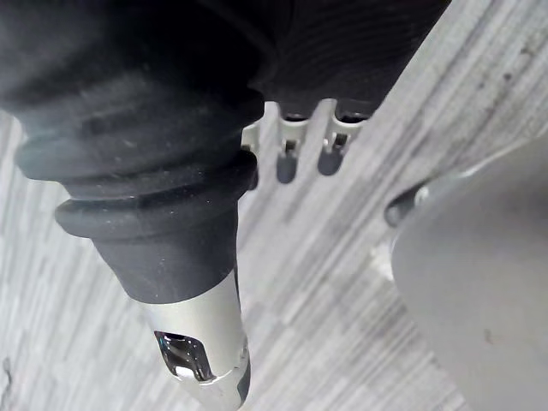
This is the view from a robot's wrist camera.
Prompt: Are the camera and the spot at (219, 363) more than 100 millimetres apart? Return a boolean.
Response: false

Prompt: Determine whether the spot at (388, 305) or the spot at (205, 313) is closer to the camera. Use a full sentence.
Response: In the depth comparison of the spot at (388, 305) and the spot at (205, 313), the closer one is the spot at (205, 313).

Prompt: What's the distance to the spot at (348, 343) from the camera position? No need to be exact. Use a full sentence.
Response: Measured from the camera, the spot at (348, 343) is 582 millimetres away.

Prompt: Which lies at a shorter distance from the camera: the spot at (205, 310) or the spot at (141, 342)? Use a full sentence.
Response: Between the spot at (205, 310) and the spot at (141, 342), the lens is nearest to the spot at (205, 310).

Prompt: What depth would a depth sensor at the camera report for the spot at (223, 343)? No need to be exact. Use a full sentence.
Response: The distance from the camera to the spot at (223, 343) is 71 millimetres.

